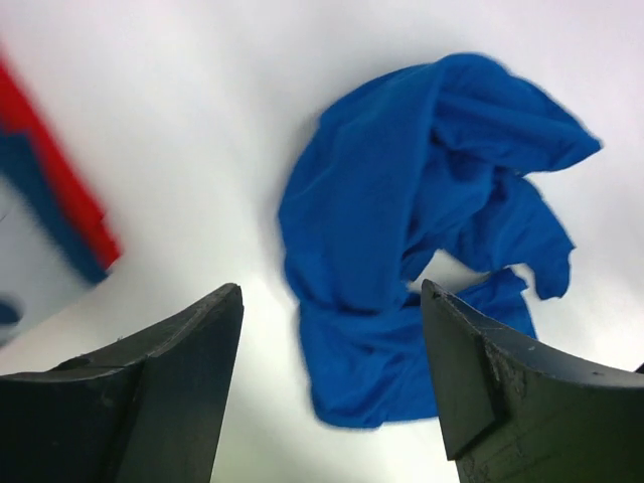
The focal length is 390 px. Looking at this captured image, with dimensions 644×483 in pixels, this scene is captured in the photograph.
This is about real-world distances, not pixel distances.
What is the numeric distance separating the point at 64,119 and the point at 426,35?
326mm

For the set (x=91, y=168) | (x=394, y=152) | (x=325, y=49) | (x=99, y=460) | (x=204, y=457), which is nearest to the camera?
(x=99, y=460)

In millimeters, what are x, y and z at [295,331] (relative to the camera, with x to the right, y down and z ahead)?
(-30, 83, 365)

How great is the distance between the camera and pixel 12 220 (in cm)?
26.6

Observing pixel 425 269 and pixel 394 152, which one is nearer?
pixel 394 152

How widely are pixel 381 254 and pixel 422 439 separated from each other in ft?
0.767

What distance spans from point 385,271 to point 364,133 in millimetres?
105

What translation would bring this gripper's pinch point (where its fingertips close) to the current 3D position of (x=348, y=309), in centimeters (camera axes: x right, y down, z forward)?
(1.7, 3.7, 17.8)

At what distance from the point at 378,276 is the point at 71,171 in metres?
0.252

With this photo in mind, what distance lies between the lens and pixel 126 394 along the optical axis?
0.220ft

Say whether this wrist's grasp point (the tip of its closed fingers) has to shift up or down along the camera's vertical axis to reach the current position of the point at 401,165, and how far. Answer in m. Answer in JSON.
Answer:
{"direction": "up", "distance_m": 0.074}

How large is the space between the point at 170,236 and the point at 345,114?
17.9 centimetres

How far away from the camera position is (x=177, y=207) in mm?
331

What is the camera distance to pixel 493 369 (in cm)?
8.1

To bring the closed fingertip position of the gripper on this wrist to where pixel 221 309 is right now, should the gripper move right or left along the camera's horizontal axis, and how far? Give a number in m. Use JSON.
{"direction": "left", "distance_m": 0.033}

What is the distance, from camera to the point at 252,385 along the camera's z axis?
1.176ft

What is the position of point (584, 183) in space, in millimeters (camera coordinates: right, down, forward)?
(288, -65, 435)

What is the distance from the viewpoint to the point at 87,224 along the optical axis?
29.3 centimetres

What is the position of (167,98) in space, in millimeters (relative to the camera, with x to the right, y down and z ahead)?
(-132, -119, 322)

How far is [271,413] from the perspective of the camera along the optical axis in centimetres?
36.5

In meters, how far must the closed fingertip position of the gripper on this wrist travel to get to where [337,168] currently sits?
0.164

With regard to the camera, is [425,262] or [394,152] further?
[425,262]

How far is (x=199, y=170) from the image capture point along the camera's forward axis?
333mm

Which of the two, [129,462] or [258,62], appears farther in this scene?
[258,62]

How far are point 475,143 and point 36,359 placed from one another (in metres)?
0.400

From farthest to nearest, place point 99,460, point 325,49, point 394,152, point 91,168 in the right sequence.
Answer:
point 325,49
point 91,168
point 394,152
point 99,460

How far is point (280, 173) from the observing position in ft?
1.149
